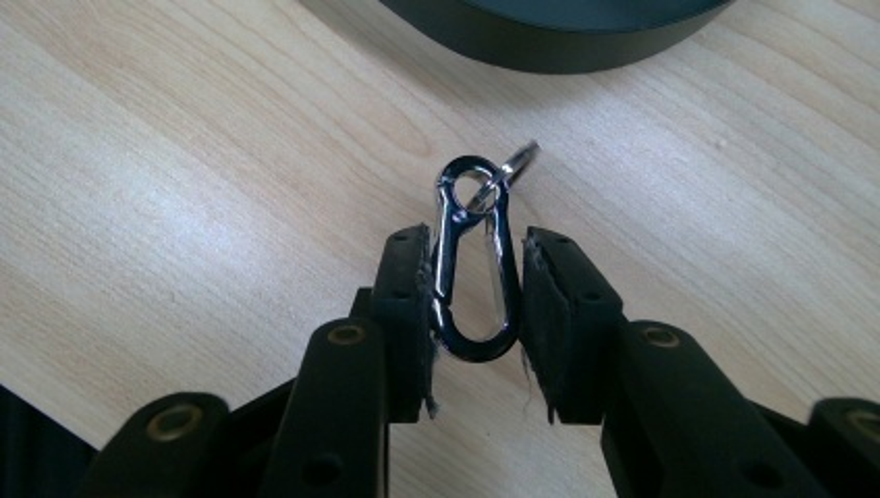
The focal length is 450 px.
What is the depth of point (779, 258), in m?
0.142
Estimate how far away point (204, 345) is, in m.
0.139
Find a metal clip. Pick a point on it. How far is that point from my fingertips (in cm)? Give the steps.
Where the fingertips would meet: at (474, 275), depth ≈ 11.2 cm
Metal clip: at (486, 206), depth ≈ 9.3 cm
Ahead = object depth - fingertip depth = 9.3 - 11.2 = -1.9 cm
Right of the fingertips ≈ 0.1 cm
Down from the fingertips ≈ -1.5 cm
Straight-line distance = √(ahead² + right² + down²) = √((-1.9)² + 0.1² + (-1.5)²) = 2.4 cm
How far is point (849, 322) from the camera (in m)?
0.143
